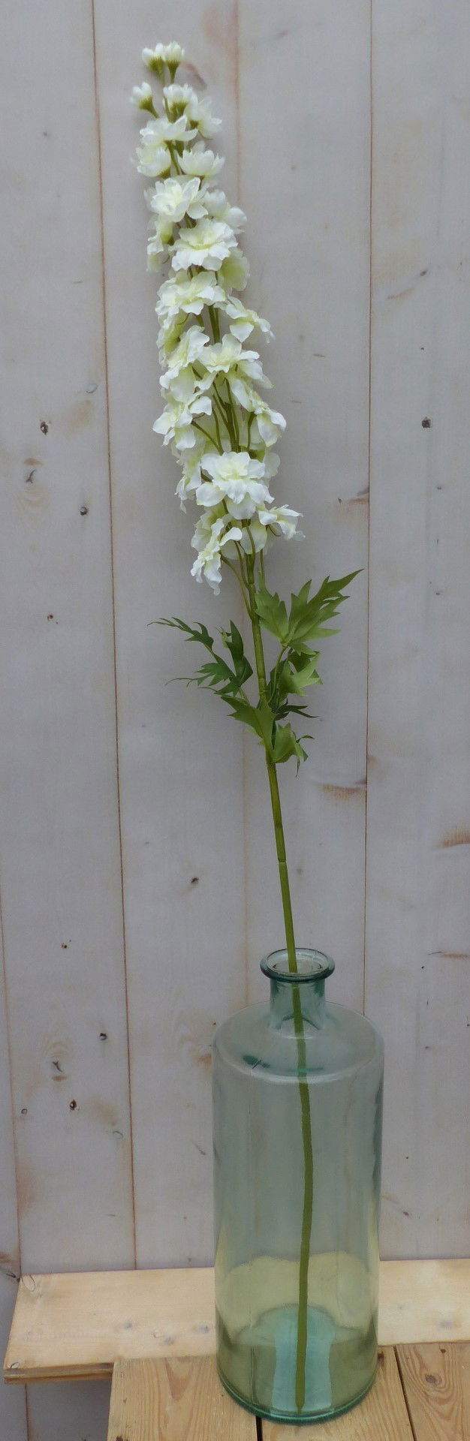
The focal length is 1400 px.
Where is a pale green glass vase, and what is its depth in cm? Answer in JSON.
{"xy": [278, 1201], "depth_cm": 120.2}
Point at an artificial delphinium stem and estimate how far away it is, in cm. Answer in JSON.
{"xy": [234, 476], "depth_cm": 111.1}
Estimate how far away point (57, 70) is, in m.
1.192
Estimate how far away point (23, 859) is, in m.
1.310
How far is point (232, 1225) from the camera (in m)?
1.221
